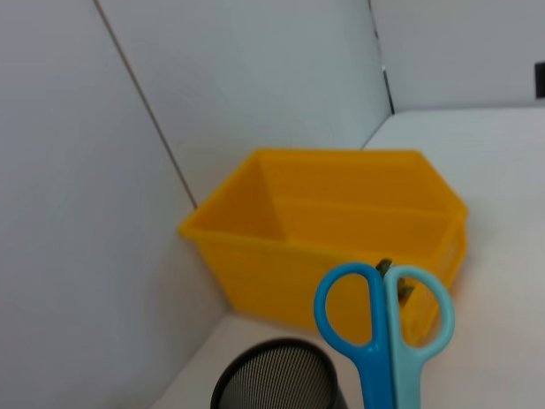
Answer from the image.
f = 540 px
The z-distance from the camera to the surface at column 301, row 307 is 477 mm.
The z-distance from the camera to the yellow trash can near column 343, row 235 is 568 mm.
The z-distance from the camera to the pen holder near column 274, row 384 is 376 mm.
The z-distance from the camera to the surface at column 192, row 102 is 502 mm.
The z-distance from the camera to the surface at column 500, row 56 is 688 mm.
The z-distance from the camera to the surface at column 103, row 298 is 443 mm.
